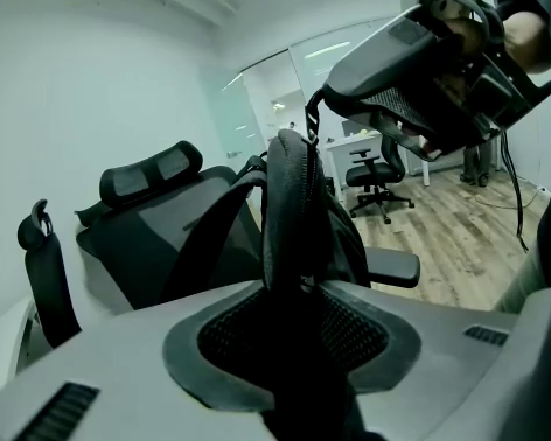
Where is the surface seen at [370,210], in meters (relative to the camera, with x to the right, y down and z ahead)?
(1.065, -0.091, 1.817)

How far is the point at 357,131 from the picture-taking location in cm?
229.1

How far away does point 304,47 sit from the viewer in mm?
1916

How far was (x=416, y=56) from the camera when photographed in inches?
1.95

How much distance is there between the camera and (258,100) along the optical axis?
109.04 inches

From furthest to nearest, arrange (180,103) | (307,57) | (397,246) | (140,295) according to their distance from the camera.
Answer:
(307,57)
(180,103)
(397,246)
(140,295)

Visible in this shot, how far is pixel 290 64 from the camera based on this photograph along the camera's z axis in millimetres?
2249

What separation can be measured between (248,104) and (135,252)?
3129mm

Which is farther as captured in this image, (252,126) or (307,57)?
(252,126)

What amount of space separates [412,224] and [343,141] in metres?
1.336

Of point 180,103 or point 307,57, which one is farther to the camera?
point 307,57

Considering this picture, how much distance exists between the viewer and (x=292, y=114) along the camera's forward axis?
9.470ft

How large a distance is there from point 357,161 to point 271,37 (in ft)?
8.531

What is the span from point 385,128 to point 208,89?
2.864 meters

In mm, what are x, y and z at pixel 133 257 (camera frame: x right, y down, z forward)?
(-425, 122, 460)

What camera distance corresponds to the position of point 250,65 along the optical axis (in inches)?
90.57

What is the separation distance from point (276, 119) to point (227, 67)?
1346 mm

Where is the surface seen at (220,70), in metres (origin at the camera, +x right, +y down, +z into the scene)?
(-0.969, -2.426, 2.222)

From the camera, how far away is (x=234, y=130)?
2.476 metres

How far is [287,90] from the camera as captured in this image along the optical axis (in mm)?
2568

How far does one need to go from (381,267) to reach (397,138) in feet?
0.981

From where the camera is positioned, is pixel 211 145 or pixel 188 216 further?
pixel 211 145

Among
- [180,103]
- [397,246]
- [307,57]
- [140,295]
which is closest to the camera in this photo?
[140,295]
